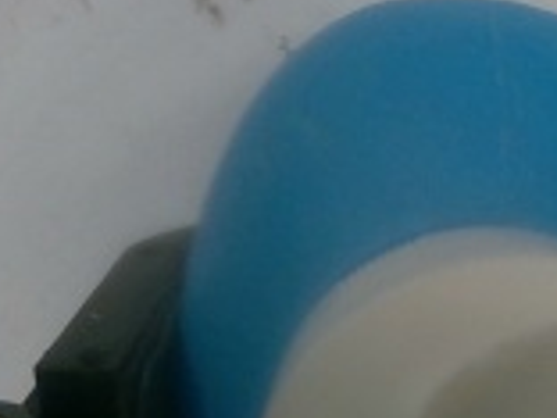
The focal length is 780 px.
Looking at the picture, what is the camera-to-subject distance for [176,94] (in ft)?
0.756

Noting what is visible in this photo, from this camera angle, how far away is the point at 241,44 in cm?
22.7

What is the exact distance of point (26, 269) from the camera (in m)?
0.241

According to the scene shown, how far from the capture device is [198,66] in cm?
22.9

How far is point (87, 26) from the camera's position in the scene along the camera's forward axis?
230 millimetres

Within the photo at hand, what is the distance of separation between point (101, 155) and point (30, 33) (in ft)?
0.131

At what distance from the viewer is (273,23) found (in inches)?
8.88

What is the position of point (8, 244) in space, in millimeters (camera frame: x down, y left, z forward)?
(11, 80, 240)

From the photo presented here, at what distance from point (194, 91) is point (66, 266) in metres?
0.066

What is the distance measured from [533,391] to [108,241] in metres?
0.196

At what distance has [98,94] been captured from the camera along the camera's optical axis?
0.762 feet

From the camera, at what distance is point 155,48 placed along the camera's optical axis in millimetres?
229

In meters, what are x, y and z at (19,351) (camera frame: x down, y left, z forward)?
(0.044, 0.079, 0.245)

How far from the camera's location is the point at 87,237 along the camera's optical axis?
238mm

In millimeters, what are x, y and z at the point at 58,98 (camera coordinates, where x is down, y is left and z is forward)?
(-32, 63, 233)
